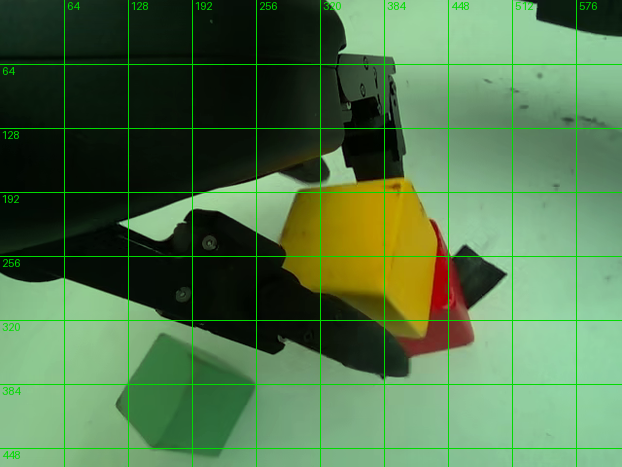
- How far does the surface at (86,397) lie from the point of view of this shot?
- ~30.6 centimetres
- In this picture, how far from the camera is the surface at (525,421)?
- ~17.3 centimetres
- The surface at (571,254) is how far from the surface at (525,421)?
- ~8.8 centimetres
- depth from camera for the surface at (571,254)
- ~19.7 centimetres
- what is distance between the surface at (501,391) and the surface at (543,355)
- ~2.7 centimetres
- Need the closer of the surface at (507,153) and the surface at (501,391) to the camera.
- The surface at (501,391)
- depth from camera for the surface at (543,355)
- ~18.2 centimetres
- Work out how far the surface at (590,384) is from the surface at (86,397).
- ~34.2 centimetres
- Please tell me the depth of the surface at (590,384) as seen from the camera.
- ~16.9 centimetres
